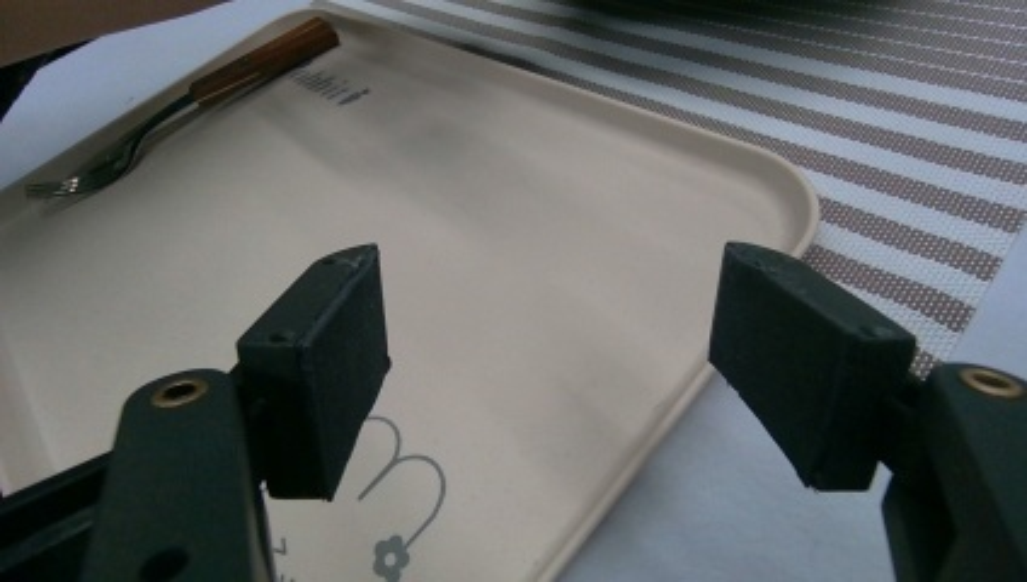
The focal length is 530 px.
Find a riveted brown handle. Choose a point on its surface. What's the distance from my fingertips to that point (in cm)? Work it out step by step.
Where the fingertips would meet: pixel (554, 321), depth: about 11.2 cm
Riveted brown handle: pixel (311, 37), depth: about 34.5 cm
Ahead = object depth - fingertip depth = 34.5 - 11.2 = 23.3 cm
Right of the fingertips: about -14.2 cm
Down from the fingertips: about -17.3 cm
Straight-line distance = sqrt(ahead^2 + right^2 + down^2) = sqrt(23.3^2 + (-14.2)^2 + (-17.3)^2) = 32.3 cm
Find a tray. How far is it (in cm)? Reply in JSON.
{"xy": [551, 207], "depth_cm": 21.7}
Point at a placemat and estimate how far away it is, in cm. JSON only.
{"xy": [870, 88], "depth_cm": 22.2}
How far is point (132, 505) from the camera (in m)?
0.05
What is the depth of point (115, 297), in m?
0.25
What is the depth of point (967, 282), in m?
0.16
